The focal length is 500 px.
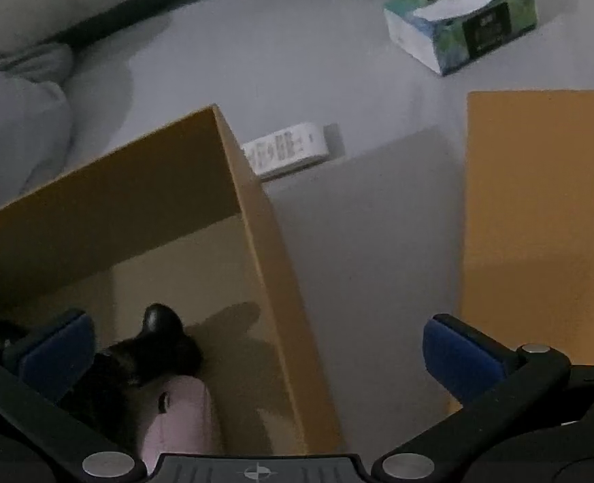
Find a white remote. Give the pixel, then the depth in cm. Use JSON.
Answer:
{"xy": [286, 146], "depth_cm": 45.1}

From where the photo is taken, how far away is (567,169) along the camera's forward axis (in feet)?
1.005

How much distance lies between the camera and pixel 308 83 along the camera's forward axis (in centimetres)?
51.8

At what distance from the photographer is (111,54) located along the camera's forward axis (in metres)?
0.711

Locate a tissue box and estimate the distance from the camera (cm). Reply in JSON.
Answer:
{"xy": [463, 17], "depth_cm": 42.7}

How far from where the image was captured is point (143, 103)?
59.8cm

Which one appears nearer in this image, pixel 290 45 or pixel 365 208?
pixel 365 208

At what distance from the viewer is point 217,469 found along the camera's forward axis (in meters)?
0.060

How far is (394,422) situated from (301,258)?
0.148 meters

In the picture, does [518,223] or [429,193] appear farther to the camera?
[429,193]

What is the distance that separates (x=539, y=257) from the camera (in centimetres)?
28.2

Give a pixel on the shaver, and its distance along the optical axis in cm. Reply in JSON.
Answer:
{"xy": [156, 350], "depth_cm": 33.4}

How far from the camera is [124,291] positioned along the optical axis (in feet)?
1.393

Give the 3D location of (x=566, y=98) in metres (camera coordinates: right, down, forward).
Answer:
(0.203, -0.101, 0.334)

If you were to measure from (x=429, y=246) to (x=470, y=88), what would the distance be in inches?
6.93

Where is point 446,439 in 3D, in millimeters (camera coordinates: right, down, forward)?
(22, 29, 68)

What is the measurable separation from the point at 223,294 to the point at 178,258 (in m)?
0.061

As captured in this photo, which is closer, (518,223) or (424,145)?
(518,223)

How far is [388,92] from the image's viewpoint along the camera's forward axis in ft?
1.553

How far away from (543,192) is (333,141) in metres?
0.209
